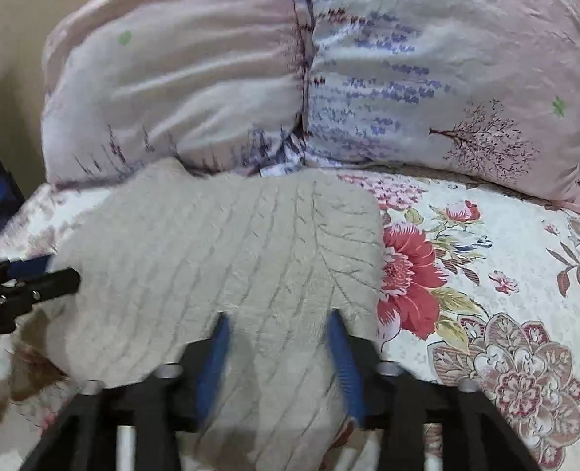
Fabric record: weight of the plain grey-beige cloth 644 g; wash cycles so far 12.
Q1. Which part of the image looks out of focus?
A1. The dark gripper parts at the bottom of the image look blurry.

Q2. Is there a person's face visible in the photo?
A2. No, there isn't.

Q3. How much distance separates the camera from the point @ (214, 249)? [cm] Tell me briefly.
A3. 15.2 cm from the camera.

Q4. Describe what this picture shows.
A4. A light grey-beige piece of fabric lies on a floral-patterned cover in front of two printed pillows, with dark gripper parts at the bottom and another dark gripper at the left edge.

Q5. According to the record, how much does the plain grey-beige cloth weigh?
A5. 644 g

